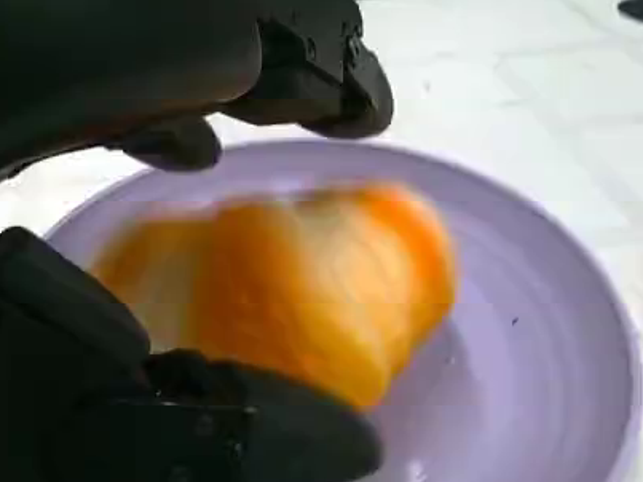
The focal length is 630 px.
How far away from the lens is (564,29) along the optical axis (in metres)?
0.45

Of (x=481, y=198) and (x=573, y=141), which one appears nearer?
(x=481, y=198)

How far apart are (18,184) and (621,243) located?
0.930ft

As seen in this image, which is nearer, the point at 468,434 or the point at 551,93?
the point at 468,434

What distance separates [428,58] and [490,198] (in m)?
0.20

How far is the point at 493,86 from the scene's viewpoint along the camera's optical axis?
386 millimetres

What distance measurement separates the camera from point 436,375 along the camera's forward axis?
213 millimetres

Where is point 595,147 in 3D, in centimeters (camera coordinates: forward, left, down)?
(33.1, -13.9, -4.7)

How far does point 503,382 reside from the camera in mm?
208

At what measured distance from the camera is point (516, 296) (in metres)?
0.23

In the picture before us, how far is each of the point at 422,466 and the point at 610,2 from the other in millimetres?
429

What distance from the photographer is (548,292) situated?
225 mm

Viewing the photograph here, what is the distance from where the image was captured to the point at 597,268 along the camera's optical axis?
21.4 cm

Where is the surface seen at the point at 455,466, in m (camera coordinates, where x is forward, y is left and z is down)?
(0.186, -0.039, 0.067)

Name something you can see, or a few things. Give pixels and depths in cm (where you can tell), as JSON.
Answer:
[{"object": "plate", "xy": [552, 396], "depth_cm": 19.8}, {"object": "bread", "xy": [294, 284]}]

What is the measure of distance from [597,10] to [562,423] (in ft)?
1.27

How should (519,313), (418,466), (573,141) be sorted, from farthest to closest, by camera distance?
(573,141) > (519,313) > (418,466)

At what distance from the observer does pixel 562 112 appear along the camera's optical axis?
36.0cm
